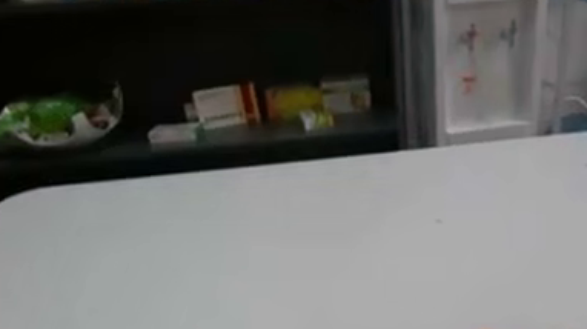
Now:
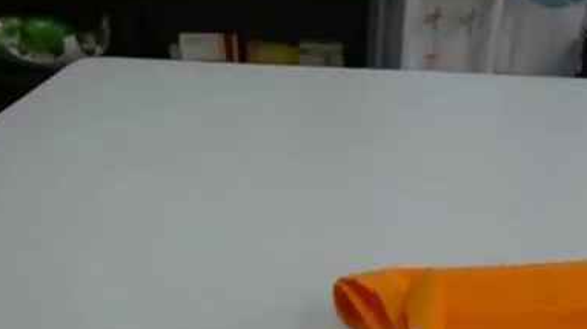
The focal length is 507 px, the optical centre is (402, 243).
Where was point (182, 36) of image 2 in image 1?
[195, 94]
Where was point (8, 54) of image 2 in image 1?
[19, 141]
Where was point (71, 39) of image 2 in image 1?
[80, 116]
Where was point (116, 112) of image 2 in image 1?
[13, 309]
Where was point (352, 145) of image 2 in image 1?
out of view
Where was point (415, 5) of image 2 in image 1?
[445, 26]
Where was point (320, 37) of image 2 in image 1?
[343, 72]
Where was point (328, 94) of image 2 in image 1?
[346, 212]
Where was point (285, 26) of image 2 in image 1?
[304, 67]
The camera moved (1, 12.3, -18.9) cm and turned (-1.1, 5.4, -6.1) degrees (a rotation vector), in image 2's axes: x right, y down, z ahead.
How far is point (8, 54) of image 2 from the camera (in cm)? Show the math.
Match in image 1: (19, 141)
Lens distortion: too large to triangulate
Depth by eye ≈ 140.2 cm
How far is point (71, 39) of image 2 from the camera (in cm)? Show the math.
Match in image 1: (80, 116)
Lens distortion: small
Corrected for the turn = (80, 116) rotated by (1.1, -5.4, 6.1) degrees = (24, 58)
Parallax in x = 24 - 71 = -47 px
Pixels from centre = 24 - 402 = -378 px
Depth = (focal length * move right - pixels from centre * move ahead) / parallax = (507 * 1 - (-378) * (-18.9)) / (-47) = (507 - 7144.2) / (-47) = -6637.2 / (-47) = 141.2 cm
